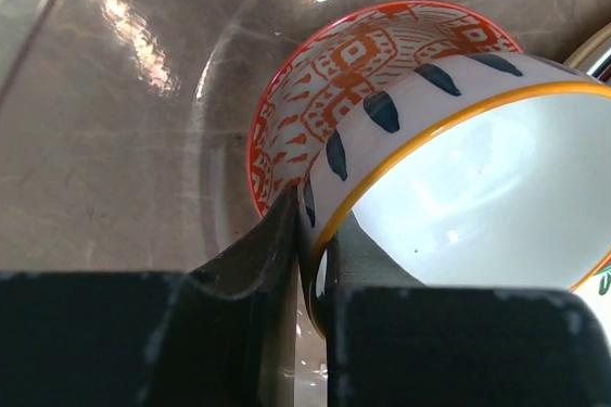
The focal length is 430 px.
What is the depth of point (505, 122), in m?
0.147
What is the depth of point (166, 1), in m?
0.182
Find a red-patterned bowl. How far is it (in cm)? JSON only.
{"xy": [361, 51], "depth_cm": 18.3}
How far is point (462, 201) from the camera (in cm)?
16.5
